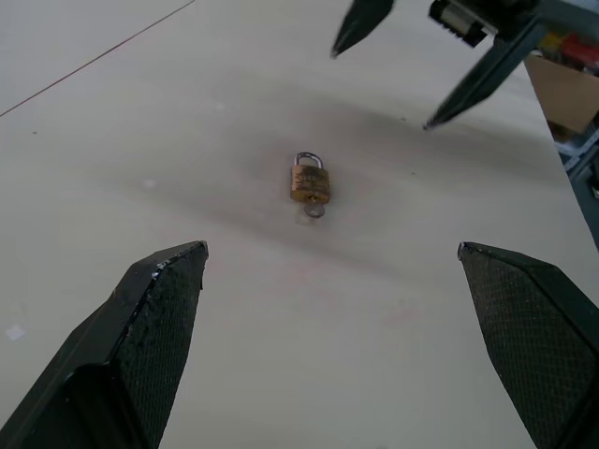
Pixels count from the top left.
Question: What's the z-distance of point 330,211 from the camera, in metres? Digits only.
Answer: 0.214

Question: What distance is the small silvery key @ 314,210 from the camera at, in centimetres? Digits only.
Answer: 21.2

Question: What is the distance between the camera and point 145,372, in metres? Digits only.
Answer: 0.065

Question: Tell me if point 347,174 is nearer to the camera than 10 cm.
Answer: no

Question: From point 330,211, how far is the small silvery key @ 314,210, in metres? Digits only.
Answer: 0.010

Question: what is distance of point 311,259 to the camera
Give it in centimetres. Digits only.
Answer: 18.9

